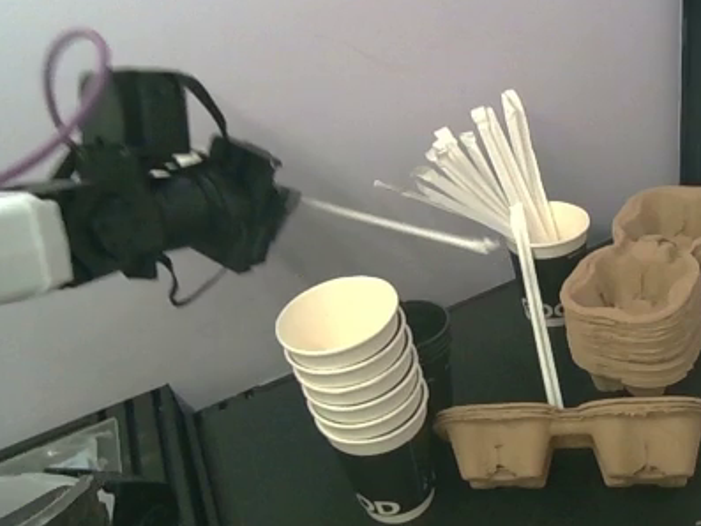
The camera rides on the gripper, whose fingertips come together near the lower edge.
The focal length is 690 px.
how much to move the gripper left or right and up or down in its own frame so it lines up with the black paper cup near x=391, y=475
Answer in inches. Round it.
Move the gripper 1 in to the left and 12 in down.

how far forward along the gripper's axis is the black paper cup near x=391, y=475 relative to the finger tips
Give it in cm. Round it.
The black paper cup near x=391, y=475 is 34 cm ahead.

